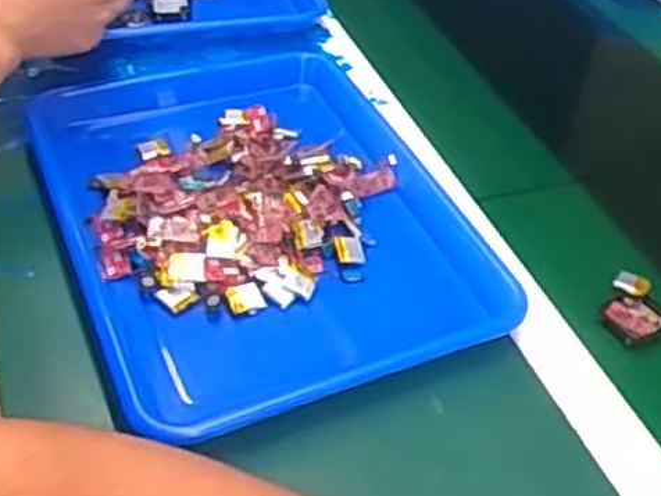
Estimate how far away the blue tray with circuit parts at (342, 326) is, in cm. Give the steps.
Opposite edges: (118, 415), (518, 282)
True size ≈ 29.3 cm
Size in the image = √((518 − 118)² + (415 − 282)²) = 422 px
Focal length ≈ 920 px
Depth = focal length × true size / size in the image = 920 × 29.3 / 422 = 63.9 cm
